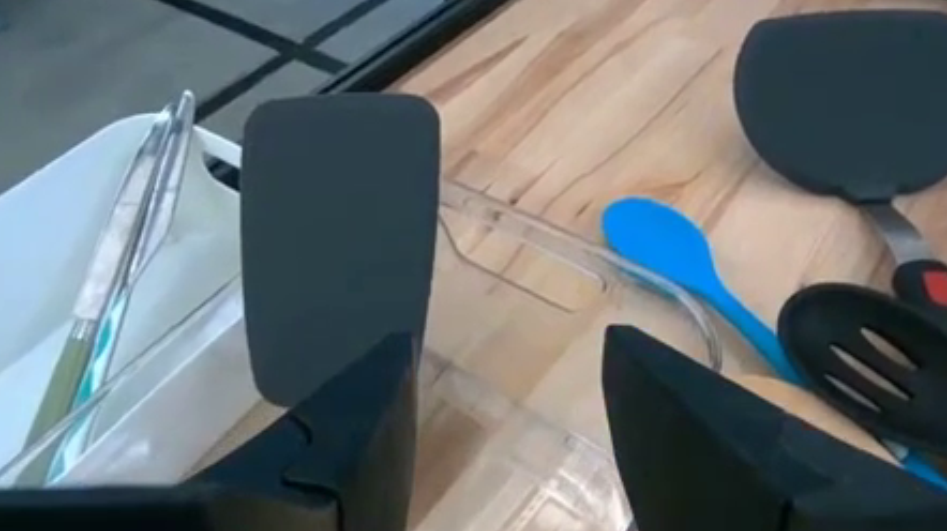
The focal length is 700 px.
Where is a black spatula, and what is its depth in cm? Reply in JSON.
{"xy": [343, 148], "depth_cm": 26.0}
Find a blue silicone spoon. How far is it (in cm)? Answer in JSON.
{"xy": [652, 234], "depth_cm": 35.2}
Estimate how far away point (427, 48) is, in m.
0.519
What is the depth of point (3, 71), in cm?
242.3
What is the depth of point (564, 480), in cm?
28.2
